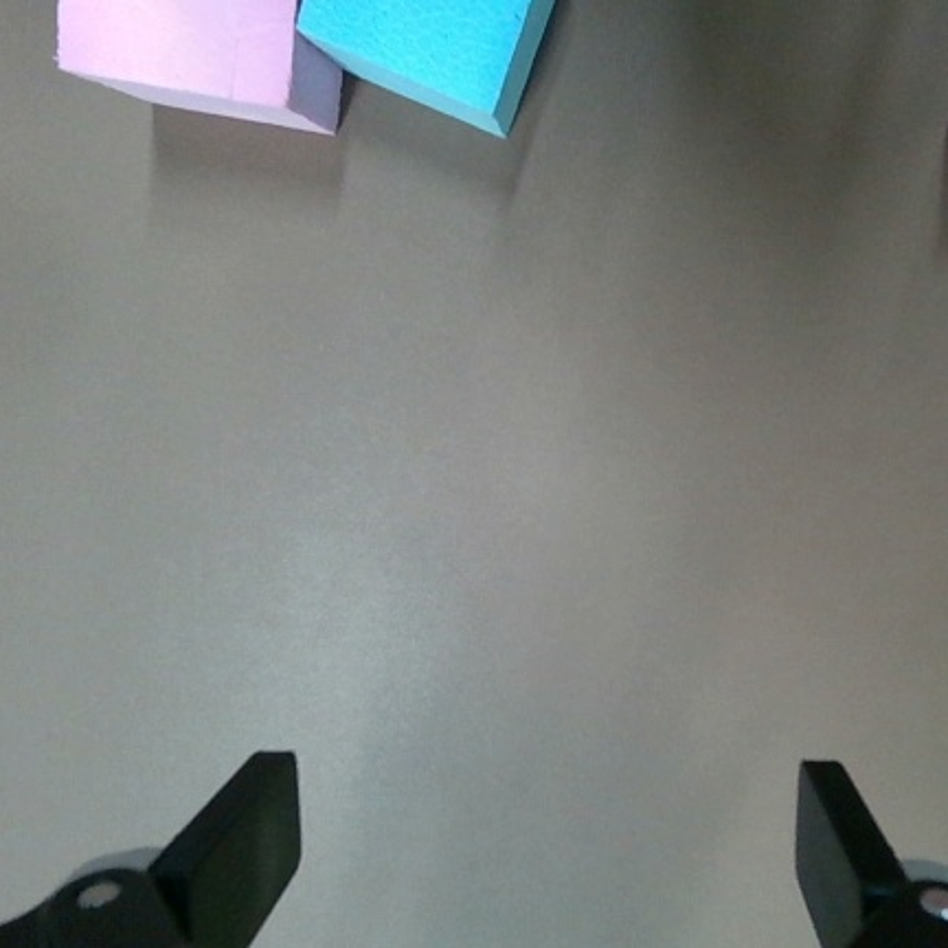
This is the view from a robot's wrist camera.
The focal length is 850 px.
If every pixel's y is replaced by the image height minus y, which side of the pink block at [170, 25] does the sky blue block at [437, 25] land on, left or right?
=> Right.
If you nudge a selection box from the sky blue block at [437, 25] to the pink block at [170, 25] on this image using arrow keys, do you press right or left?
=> Left.
